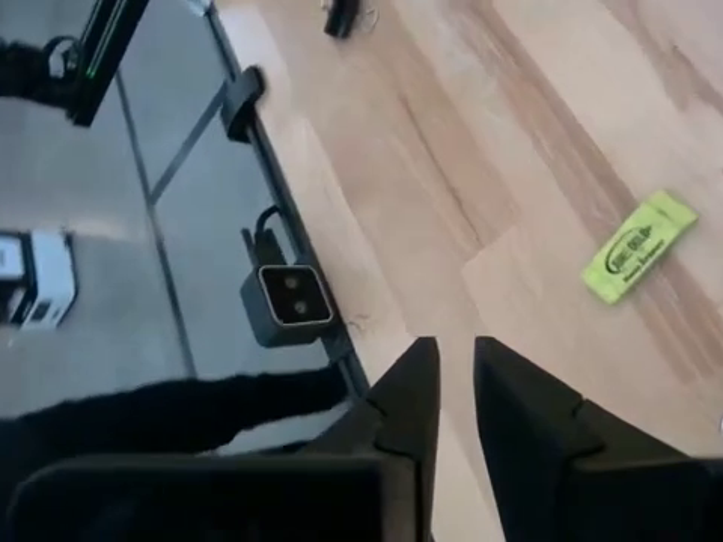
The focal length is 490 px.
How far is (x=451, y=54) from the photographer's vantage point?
0.879ft

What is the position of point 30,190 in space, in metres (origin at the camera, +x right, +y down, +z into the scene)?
(-2.236, -0.547, 3.502)

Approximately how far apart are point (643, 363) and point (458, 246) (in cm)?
10.7

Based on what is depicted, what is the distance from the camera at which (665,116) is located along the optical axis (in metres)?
0.190

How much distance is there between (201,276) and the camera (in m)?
2.026

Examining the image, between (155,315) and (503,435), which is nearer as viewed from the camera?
(503,435)

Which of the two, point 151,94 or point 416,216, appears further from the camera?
point 151,94

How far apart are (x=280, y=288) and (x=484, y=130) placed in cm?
15.1

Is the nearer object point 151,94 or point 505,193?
point 505,193

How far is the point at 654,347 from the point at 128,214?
8.947ft

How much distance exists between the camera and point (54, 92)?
1.949 feet

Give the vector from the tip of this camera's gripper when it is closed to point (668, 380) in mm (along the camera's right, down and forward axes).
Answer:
(104, 25, 78)

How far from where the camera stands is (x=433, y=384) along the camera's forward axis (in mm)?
79

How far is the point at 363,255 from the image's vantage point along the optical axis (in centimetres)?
31.1

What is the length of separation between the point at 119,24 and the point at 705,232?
612 millimetres

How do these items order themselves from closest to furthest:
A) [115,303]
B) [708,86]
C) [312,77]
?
[708,86] < [312,77] < [115,303]

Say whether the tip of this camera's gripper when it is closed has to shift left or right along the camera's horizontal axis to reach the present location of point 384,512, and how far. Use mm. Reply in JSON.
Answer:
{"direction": "left", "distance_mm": 19}

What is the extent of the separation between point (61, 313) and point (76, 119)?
2885mm

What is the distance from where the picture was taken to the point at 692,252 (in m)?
0.181

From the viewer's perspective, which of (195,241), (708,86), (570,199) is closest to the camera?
(708,86)

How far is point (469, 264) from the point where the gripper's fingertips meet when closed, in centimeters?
15.4

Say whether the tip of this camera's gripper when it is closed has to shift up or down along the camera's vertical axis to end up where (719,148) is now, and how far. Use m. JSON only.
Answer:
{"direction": "up", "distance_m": 0.067}

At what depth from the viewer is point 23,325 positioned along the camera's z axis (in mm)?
3387

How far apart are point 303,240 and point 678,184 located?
23.8 cm

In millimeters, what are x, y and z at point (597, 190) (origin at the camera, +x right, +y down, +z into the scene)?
(105, -36, 209)

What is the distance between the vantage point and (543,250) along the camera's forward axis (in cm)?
22.6

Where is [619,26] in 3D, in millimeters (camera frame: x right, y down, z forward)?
(114, -108, 204)
